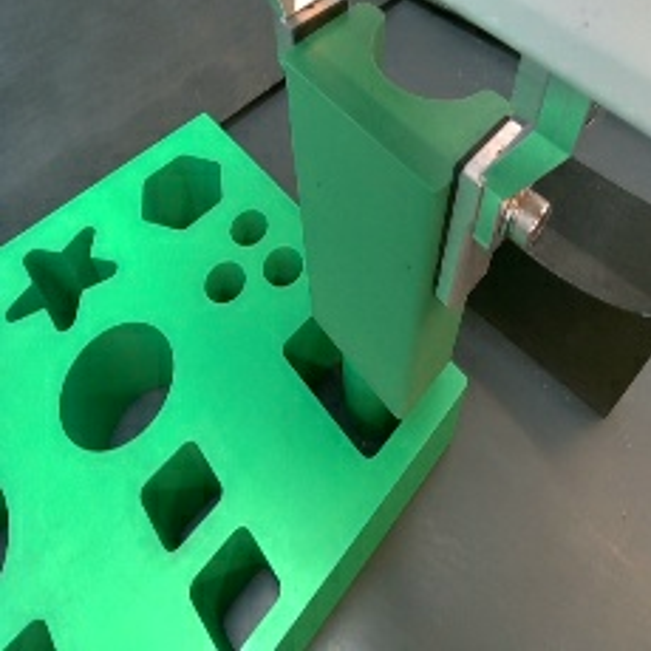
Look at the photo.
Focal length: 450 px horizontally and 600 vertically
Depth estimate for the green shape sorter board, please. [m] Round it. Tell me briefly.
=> 0.20 m or so.
